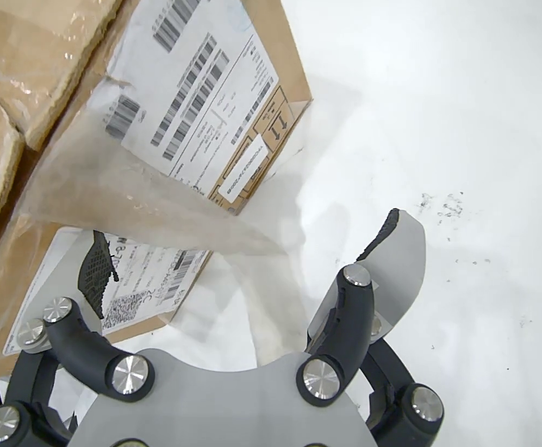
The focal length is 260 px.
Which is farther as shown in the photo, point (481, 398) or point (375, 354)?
point (481, 398)

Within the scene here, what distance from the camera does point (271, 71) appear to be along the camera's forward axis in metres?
0.15

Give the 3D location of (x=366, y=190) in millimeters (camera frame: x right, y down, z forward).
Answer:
(65, -23, 196)

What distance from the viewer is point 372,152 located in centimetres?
19.8

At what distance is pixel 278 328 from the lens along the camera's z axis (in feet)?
0.66

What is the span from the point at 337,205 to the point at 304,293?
0.227ft

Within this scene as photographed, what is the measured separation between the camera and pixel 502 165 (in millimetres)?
173

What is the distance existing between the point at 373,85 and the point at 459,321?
0.17 meters

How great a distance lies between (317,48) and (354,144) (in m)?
0.10

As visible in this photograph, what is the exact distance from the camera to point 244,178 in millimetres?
194

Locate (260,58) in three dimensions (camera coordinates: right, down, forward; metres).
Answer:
(-0.007, -0.090, 0.136)

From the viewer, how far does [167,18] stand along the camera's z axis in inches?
3.36

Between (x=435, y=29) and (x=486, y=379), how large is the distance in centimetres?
23.5

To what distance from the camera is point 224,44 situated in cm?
11.2

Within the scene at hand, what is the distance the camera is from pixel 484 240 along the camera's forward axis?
17.2 centimetres

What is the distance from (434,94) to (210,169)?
16.8 cm

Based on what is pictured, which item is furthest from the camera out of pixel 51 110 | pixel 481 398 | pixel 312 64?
pixel 312 64

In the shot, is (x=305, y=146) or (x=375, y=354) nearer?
(x=375, y=354)

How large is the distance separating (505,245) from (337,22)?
0.684 feet

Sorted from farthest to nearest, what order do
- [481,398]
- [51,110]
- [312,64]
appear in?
[312,64] → [481,398] → [51,110]

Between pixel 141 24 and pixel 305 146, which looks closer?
pixel 141 24

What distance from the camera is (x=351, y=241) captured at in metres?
0.20

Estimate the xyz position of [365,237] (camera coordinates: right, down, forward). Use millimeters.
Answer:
(62, 11, 193)
